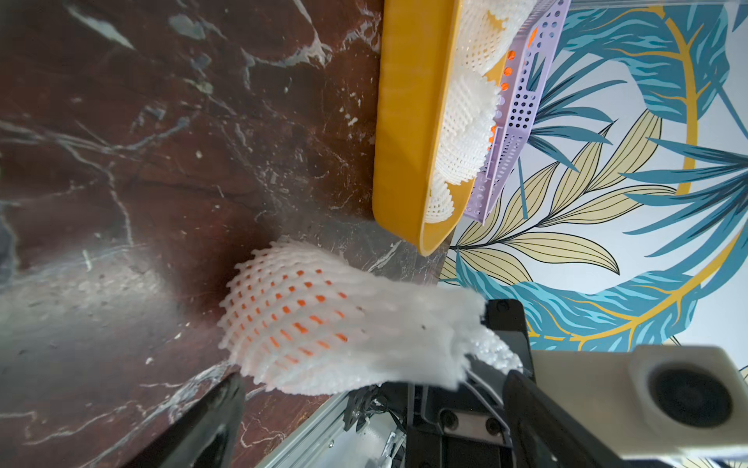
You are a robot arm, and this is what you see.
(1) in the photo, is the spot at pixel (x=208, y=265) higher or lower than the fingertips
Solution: Higher
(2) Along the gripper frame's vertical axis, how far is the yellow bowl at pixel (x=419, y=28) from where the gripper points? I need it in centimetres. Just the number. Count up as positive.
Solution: 12.4
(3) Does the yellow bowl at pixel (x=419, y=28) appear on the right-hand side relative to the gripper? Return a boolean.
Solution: True
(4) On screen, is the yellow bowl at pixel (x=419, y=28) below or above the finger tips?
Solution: Above
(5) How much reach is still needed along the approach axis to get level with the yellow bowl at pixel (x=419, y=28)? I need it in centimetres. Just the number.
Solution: 15.2
